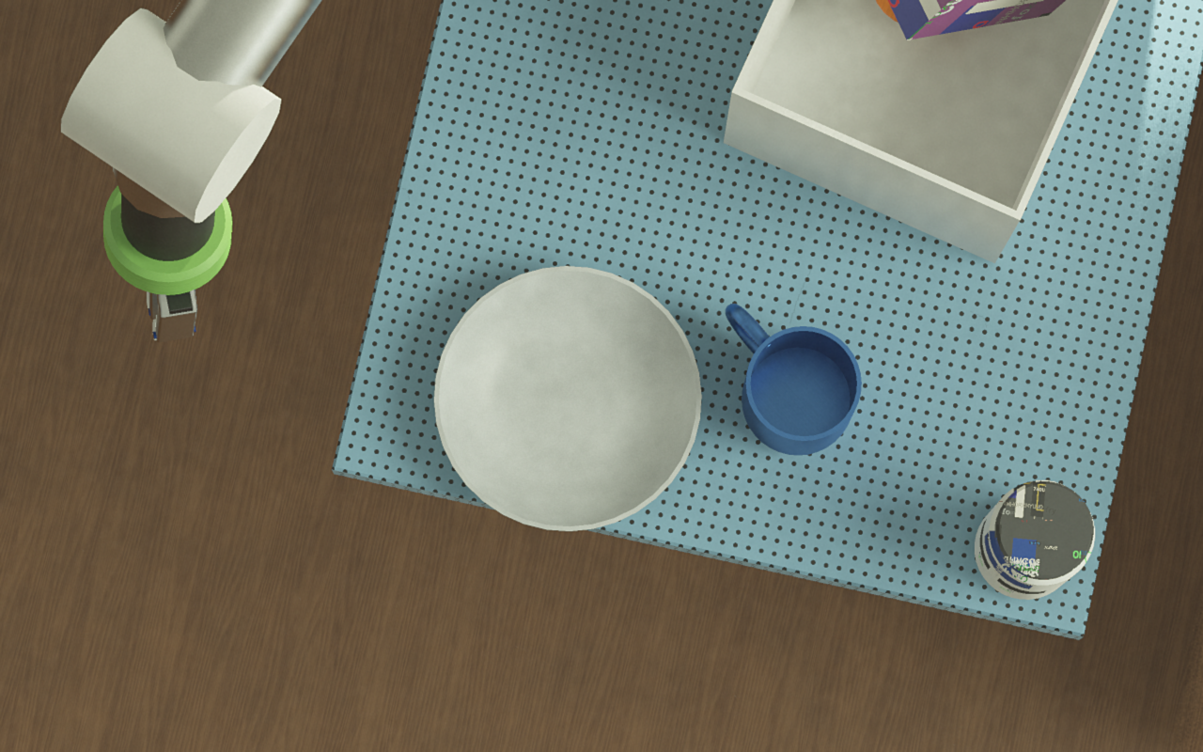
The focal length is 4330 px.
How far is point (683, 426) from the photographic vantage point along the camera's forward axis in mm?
2868

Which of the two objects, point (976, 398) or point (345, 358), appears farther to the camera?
point (345, 358)

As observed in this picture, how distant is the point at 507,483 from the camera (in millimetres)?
2873

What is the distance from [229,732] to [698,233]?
0.943 metres

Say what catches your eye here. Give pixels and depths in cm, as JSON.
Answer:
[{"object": "mug", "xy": [796, 384], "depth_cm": 289.4}]

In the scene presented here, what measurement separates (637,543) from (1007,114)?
0.877 m

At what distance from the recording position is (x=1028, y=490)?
2.755m

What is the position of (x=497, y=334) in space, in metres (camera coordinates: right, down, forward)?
(-0.069, -0.028, 2.888)

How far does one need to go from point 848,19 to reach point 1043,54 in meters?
0.134

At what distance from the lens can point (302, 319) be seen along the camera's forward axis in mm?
3726

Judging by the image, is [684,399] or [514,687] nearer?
[684,399]

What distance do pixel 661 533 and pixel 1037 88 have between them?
39.4cm

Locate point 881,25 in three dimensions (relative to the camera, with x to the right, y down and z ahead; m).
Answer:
(0.189, -0.237, 2.929)

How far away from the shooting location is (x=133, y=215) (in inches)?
95.11

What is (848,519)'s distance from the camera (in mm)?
2886

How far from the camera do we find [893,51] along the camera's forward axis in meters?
2.926

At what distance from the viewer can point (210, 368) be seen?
3719mm
